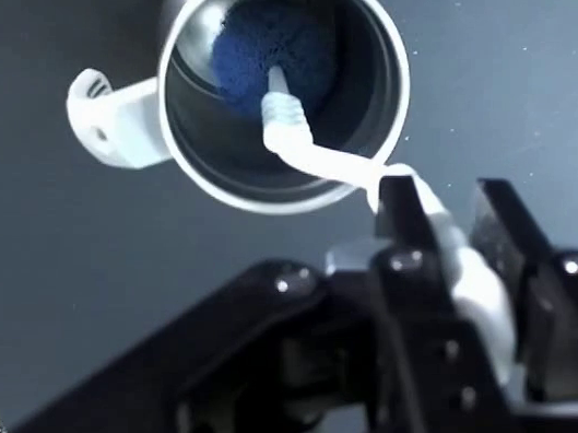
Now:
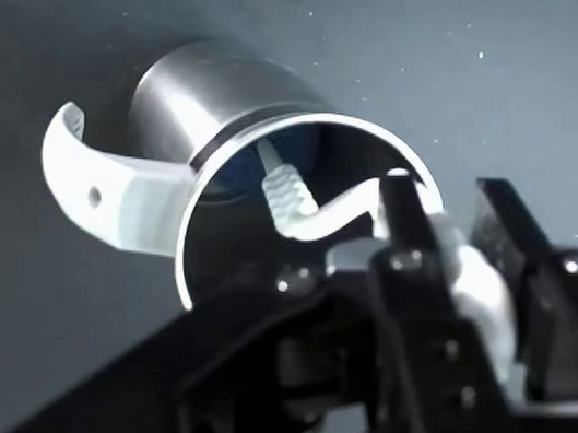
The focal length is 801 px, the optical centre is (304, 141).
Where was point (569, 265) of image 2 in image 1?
on the gripper
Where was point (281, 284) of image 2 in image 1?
on the gripper
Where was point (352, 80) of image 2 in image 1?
out of view
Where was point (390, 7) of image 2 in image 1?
out of view
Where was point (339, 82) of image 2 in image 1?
out of view
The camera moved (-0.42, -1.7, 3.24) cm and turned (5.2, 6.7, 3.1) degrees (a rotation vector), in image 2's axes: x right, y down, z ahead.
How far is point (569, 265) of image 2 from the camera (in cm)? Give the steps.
Same point in image 1: it moves with the camera, so can't triangulate
Depth ≈ 12.8 cm
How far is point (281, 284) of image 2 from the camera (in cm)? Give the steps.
Same point in image 1: it moves with the camera, so can't triangulate
Depth ≈ 11.9 cm
